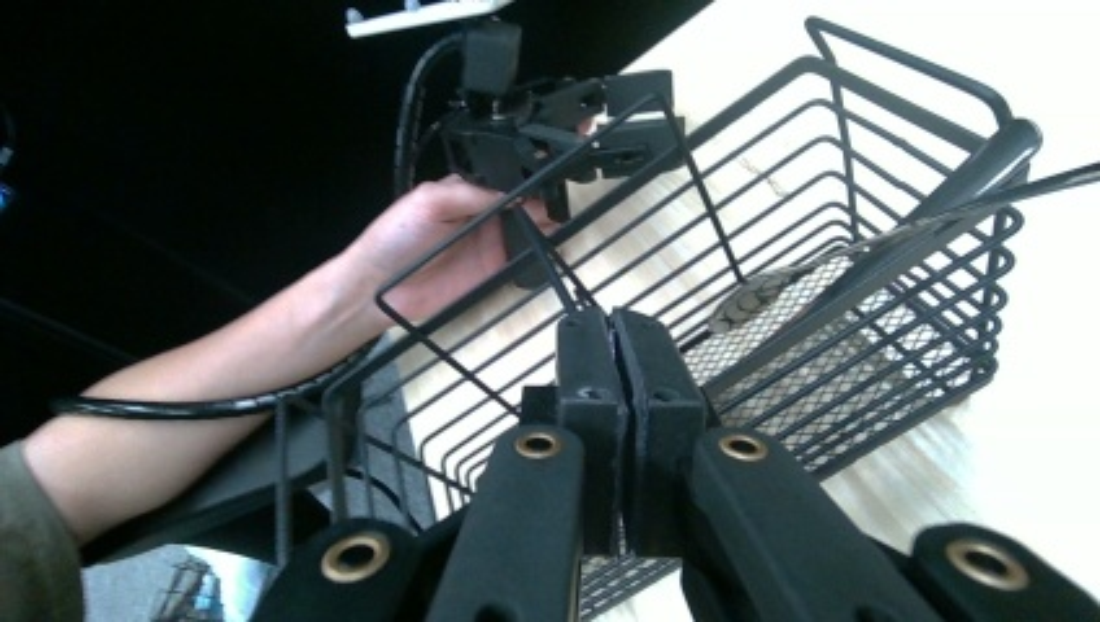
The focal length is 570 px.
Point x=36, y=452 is 10.8 centimetres above the tabletop.
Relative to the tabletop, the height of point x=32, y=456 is 10.7 centimetres.
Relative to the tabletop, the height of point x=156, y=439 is 8.1 centimetres.
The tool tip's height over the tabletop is 16.2 centimetres.
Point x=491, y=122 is 10.8 centimetres above the tabletop.
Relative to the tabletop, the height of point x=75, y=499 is 8.3 centimetres.
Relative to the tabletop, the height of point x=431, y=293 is 4.5 centimetres.
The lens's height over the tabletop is 25.0 centimetres.
